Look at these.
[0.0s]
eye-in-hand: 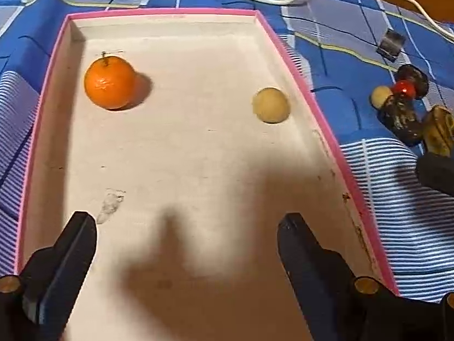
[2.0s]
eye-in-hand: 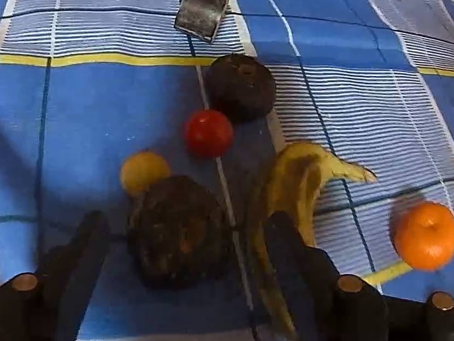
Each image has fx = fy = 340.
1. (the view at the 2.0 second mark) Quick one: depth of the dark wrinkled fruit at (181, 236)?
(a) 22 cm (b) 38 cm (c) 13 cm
c
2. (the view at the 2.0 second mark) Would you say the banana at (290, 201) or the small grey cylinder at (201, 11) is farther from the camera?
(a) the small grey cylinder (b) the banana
a
